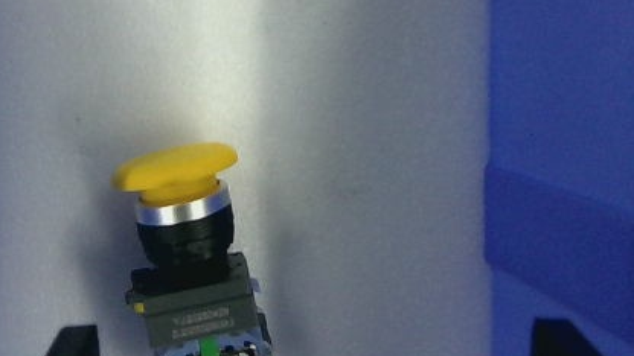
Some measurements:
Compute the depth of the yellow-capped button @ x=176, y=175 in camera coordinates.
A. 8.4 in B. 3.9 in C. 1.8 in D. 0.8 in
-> A.
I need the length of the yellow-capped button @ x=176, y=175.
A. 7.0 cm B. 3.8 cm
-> B.
